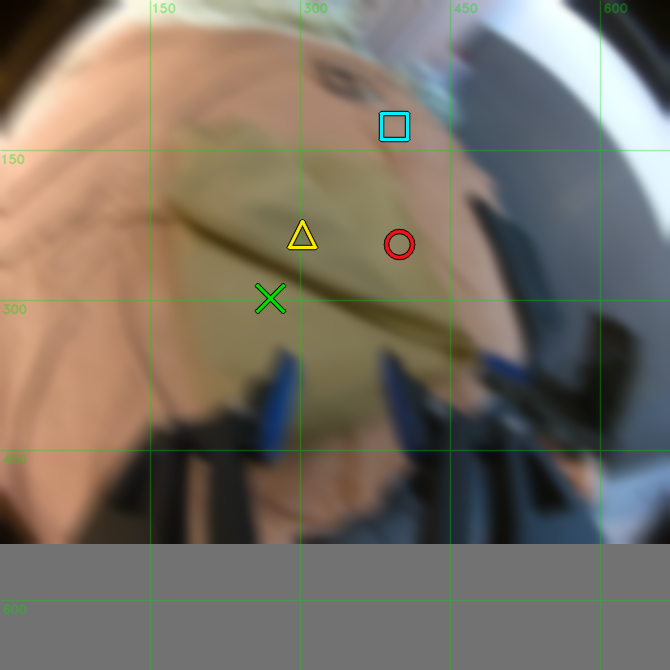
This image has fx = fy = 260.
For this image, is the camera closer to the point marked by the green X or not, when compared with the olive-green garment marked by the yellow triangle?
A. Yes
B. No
A
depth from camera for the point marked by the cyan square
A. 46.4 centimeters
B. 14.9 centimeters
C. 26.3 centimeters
A
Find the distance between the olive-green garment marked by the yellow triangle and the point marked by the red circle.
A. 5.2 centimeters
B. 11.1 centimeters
B
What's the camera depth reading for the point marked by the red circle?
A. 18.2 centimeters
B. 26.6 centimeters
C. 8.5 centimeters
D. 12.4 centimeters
B
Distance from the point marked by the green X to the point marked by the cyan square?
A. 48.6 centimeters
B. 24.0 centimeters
A
